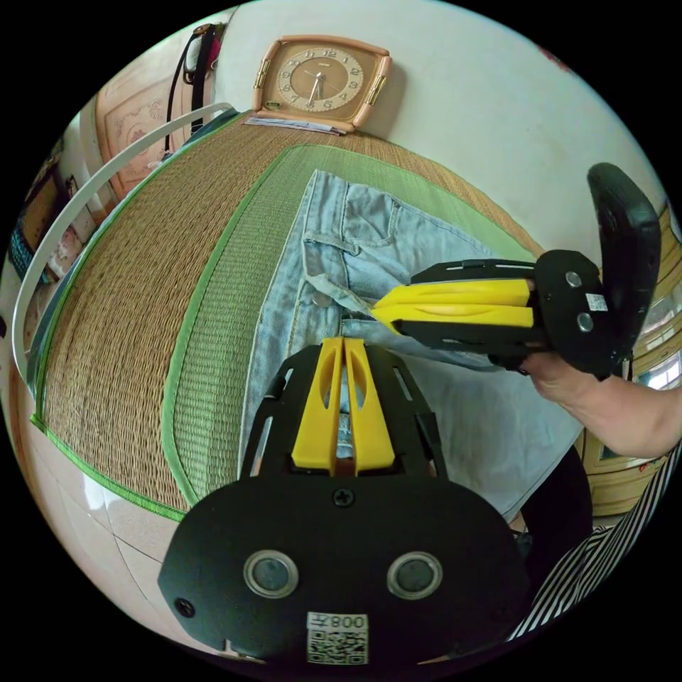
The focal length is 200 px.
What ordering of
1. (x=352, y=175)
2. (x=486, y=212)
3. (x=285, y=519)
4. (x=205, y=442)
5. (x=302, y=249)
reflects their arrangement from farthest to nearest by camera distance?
(x=486, y=212) → (x=352, y=175) → (x=302, y=249) → (x=205, y=442) → (x=285, y=519)

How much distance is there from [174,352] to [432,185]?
797 mm

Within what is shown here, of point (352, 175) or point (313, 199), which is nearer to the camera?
point (313, 199)

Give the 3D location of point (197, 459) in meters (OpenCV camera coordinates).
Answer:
(-0.145, 0.111, 0.147)

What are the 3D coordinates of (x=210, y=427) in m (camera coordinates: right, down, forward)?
(-0.131, 0.078, 0.161)

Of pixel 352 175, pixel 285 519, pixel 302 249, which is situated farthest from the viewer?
pixel 352 175

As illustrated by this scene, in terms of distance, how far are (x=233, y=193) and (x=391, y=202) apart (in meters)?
0.302

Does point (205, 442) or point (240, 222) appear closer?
point (205, 442)

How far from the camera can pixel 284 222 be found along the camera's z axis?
270mm

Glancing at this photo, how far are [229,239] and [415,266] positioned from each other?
28.9 cm

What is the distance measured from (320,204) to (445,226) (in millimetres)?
289

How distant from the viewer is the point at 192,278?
0.206 m

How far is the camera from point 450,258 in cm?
34.6

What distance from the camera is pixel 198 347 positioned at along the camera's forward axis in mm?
184

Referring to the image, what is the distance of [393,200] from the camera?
0.323 m

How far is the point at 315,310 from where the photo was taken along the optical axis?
0.749 ft

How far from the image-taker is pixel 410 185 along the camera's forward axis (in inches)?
17.36

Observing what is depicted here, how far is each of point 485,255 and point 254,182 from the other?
55.8cm

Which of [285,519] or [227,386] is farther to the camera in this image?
[227,386]

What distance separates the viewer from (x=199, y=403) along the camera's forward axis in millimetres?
166

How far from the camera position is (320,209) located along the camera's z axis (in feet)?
0.890

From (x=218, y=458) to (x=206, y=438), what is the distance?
2.3cm

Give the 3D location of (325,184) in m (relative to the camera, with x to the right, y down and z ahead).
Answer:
(-0.032, -0.286, 0.280)
